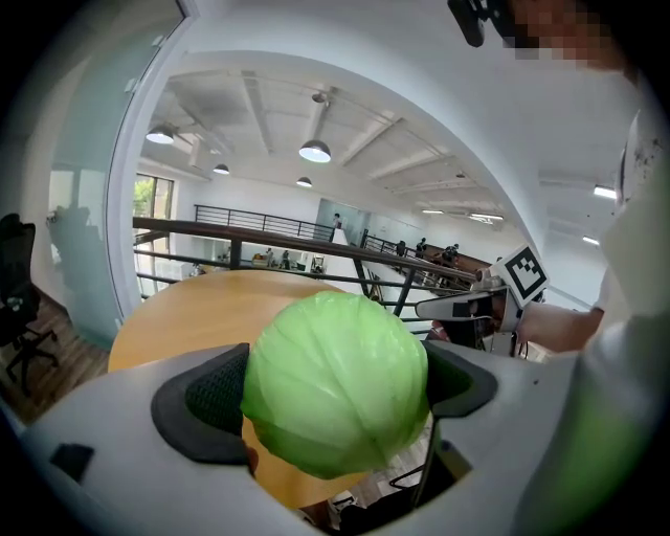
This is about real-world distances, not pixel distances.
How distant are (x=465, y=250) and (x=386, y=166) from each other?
11.379 feet

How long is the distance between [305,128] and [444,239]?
5.197m

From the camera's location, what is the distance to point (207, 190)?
3257mm

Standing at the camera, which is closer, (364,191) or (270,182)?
(270,182)

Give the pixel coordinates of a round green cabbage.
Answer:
[335,382]

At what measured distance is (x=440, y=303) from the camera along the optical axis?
192 millimetres

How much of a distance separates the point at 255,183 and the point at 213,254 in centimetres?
255.6

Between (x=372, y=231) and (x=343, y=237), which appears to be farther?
(x=372, y=231)

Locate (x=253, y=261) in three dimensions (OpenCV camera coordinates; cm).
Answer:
(-253.5, -15.1, 473.2)

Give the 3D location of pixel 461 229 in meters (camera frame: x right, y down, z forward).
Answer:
(4.107, -1.164, 4.203)

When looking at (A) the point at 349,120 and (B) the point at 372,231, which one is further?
(B) the point at 372,231

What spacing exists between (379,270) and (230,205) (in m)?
4.406

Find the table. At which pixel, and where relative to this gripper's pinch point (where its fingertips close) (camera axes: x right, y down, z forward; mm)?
(190,315), offset (-477, 110, 289)

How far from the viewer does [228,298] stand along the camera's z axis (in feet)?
1.804

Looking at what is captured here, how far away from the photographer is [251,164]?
11.188ft

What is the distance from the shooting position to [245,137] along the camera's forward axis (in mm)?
2656

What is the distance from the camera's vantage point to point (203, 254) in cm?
390.3

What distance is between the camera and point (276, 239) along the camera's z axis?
86.9 centimetres

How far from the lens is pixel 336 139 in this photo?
9.325 feet
